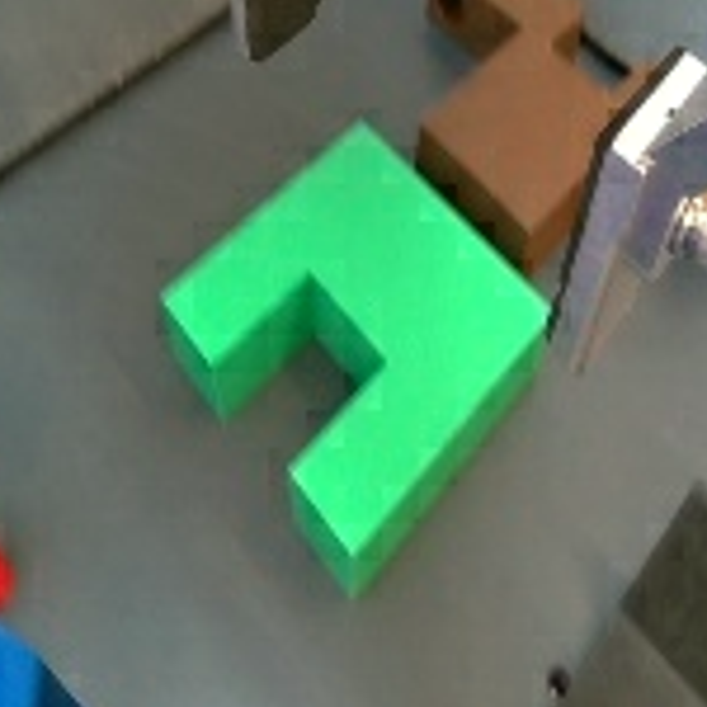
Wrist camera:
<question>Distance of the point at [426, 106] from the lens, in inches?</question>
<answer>13.8 in</answer>
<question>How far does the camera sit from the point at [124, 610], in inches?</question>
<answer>9.7 in</answer>
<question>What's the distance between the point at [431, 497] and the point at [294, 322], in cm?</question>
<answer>7.1 cm</answer>
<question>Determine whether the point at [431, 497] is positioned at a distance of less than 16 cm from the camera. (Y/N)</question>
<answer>N</answer>
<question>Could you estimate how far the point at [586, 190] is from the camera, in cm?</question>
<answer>11.8 cm</answer>
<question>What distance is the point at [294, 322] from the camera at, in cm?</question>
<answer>27.9 cm</answer>
